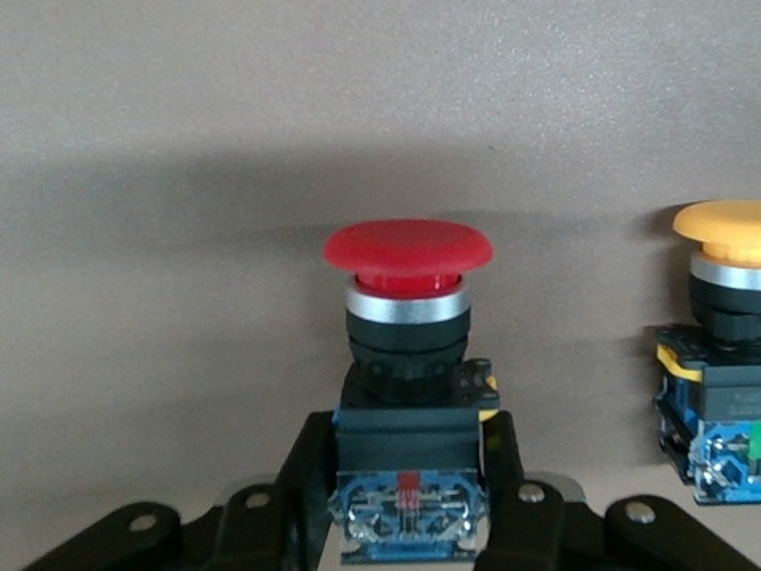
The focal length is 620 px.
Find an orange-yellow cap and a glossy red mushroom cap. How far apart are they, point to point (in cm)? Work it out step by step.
Orange-yellow cap: pixel (755, 228), depth ≈ 15.0 cm
Glossy red mushroom cap: pixel (408, 247), depth ≈ 13.4 cm
Offset in the image plane ≈ 8.4 cm
Depth offset = 15.0 - 13.4 = 1.6 cm
Distance = sqrt(offset in the image plane^2 + depth offset^2) = sqrt(8.4^2 + 1.6^2) = 8.6 cm
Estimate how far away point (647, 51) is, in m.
0.171
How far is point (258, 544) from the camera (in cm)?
9.8
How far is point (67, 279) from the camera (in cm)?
17.6
